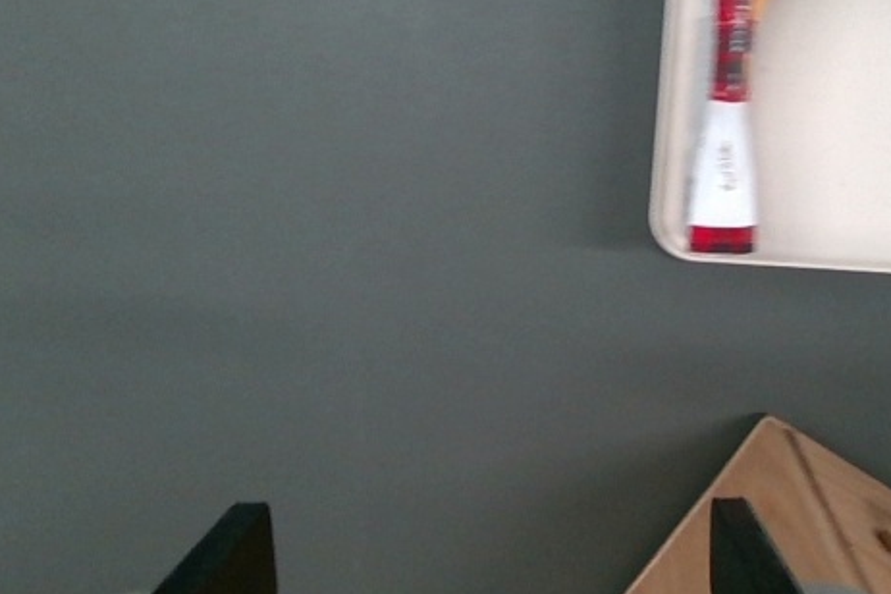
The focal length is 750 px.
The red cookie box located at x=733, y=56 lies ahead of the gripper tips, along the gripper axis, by 0.271 m.
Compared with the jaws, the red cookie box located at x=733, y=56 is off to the right.
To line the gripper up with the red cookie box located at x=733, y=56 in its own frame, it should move 0.119 m to the right and 0.126 m up.
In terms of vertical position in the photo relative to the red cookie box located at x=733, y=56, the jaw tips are further down.
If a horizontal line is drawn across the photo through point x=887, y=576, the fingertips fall above it.
